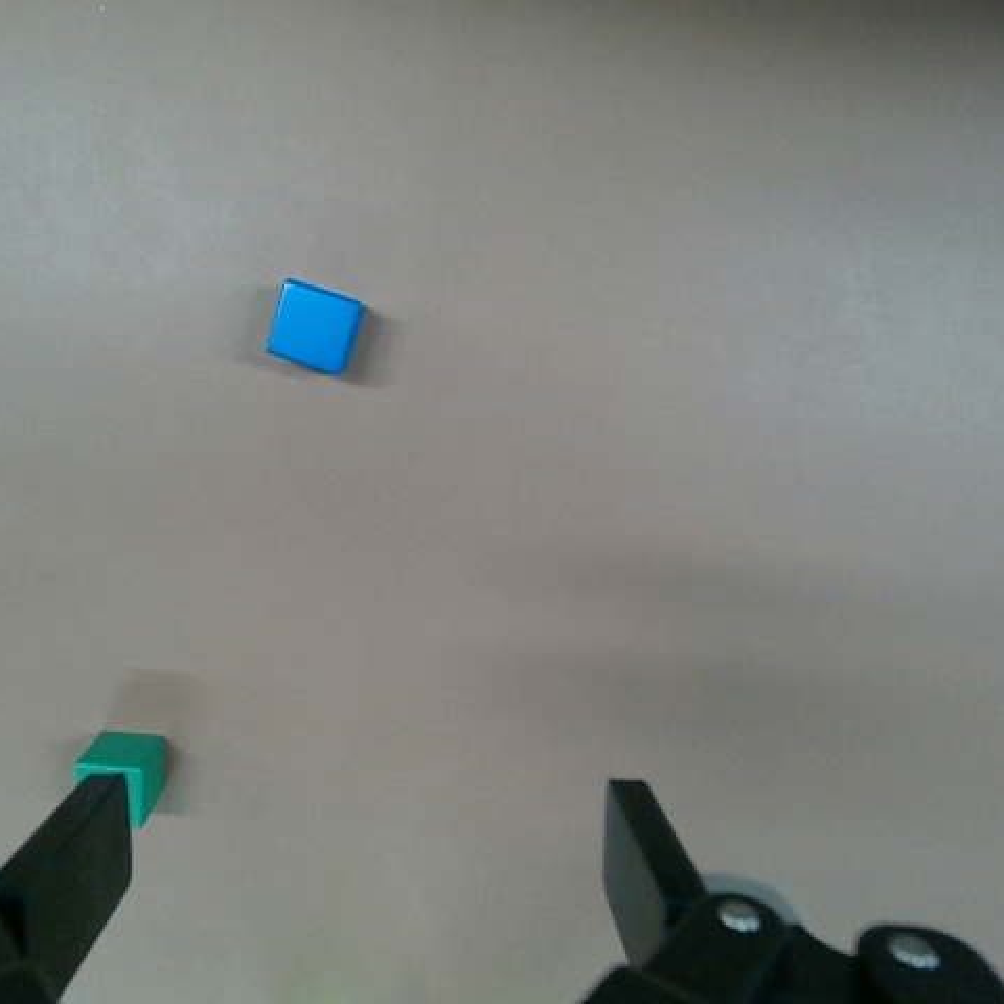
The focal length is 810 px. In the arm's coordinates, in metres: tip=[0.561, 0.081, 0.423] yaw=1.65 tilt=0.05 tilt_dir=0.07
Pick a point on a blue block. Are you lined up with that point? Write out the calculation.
Blue block: pixel (314, 325)
Spot straight below the gripper: (409, 491)
Error right in the image ≈ -0.055 m
Error up in the image ≈ 0.116 m
Image right, in the arm's axes = (cos(yaw), sin(yaw)) = (cos(1.65), sin(1.65)) = (-0.079, 0.997)
Image up, in the arm's axes = (-sin(yaw), cos(yaw)) = (-0.997, -0.079)
Move = error right × image right + error up × image up = -0.055 × (-0.079, 0.997) + 0.116 × (-0.997, -0.079) = (-0.111, -0.064) m
New position = tip + move = (0.561, 0.081) + (-0.111, -0.064) = (0.450, 0.017) m
Distance to move = √((-0.111)² + (-0.064)²) = 0.128 m
Lined up (within 0.02 m)? 0.128 ≥ 0.02, so no
